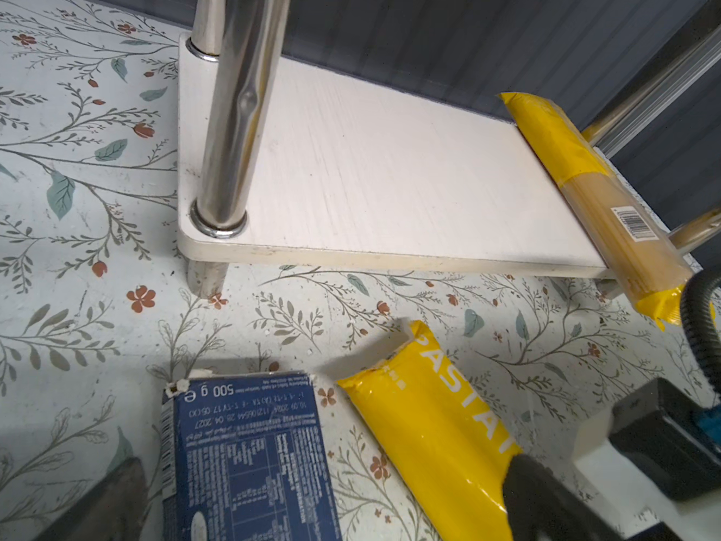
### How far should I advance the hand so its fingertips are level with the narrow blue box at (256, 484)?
4.3 centimetres.

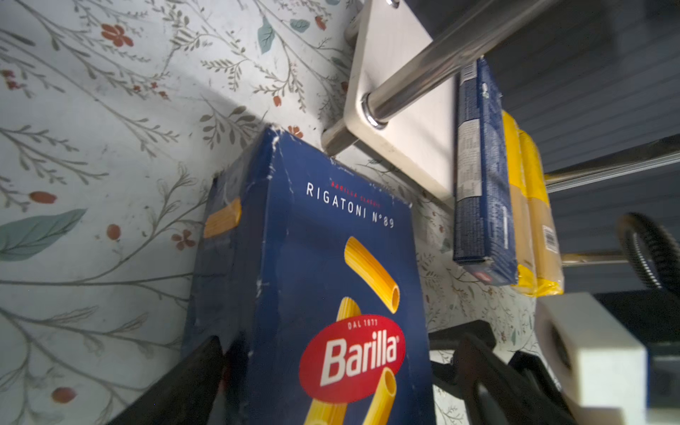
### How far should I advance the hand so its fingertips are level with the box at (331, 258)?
2.7 centimetres.

